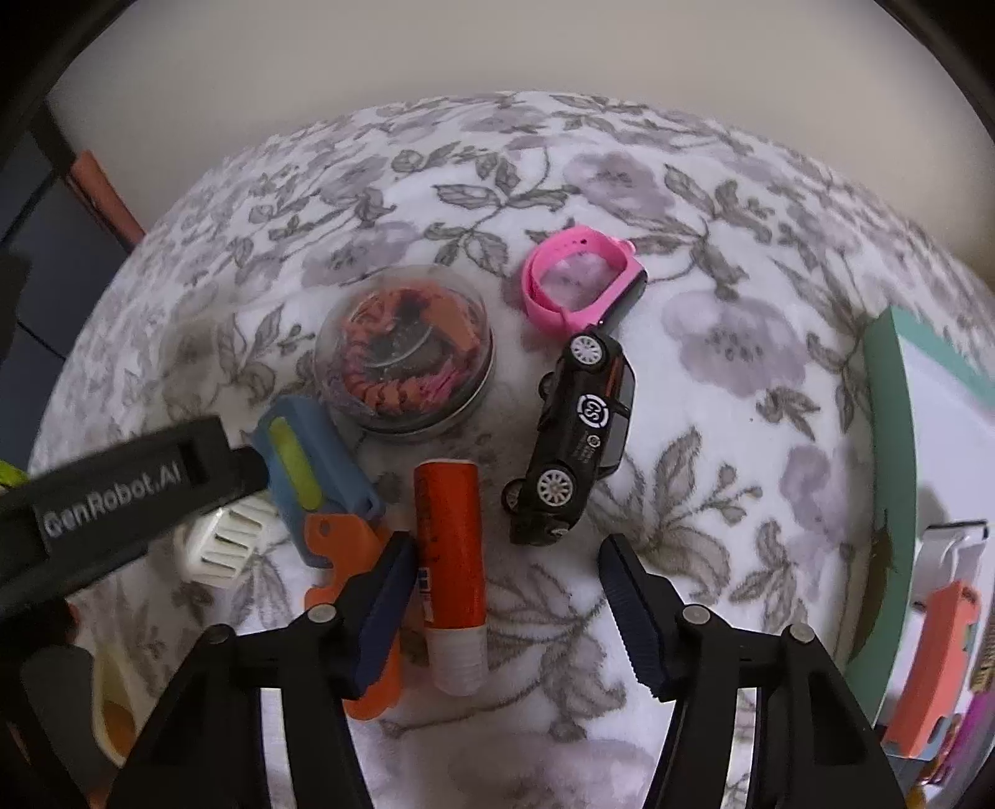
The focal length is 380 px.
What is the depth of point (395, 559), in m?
0.100
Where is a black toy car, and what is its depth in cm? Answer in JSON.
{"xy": [576, 435], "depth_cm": 10.8}
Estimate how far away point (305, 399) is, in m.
0.143
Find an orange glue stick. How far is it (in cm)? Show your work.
Pixel: (450, 561)
Endpoints: (419, 580), (485, 576)
Apparent size = sqrt((485 - 419)^2 + (580 - 576)^2) = 66 px
Real size ≈ 2.0 cm
Distance = focal length * real size / apparent size = 380 * 2.0 / 66 = 11.5 cm
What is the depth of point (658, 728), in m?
0.096
